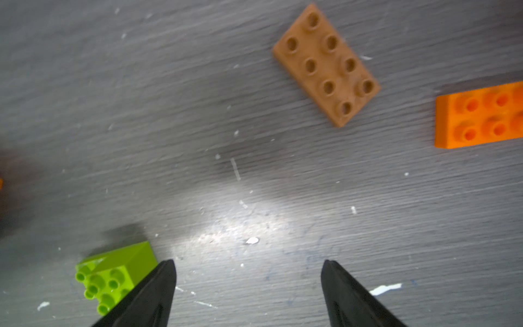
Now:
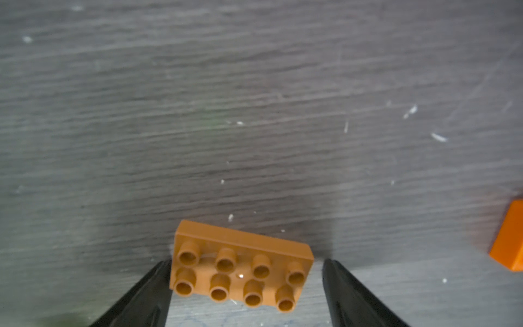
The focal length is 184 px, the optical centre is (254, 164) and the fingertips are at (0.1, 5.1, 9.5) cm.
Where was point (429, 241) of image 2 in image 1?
[383, 139]
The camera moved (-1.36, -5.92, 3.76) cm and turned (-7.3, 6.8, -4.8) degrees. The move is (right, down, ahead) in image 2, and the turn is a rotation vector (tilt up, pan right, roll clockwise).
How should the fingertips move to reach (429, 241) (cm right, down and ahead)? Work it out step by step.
Same point in image 1: (383, 139)
Lens distortion: small
With the camera's turn undone = (383, 139) rotated by (7.3, -6.8, 4.8) degrees = (358, 127)
Parallax in y = 127 - 241 = -114 px
Pixels from centre = 127 - 164 = -37 px
Depth = (focal length · move down - pixels from centre · move ahead) / parallax = (184 · (-5.92) - (-37) · 3.76) / (-114) = (-1089.28 - (-139.12)) / (-114) = -950.16 / (-114) = 8.3 cm
Right of the camera ≈ 8.0 cm
Down from the camera ≈ 3.3 cm
Offset = (right, down, depth) - fingertips = (8.0, 3.3, 8.3) - (0.1, 5.1, 9.5) = (7.9, -1.8, -1.2) cm
Between the fingers? no
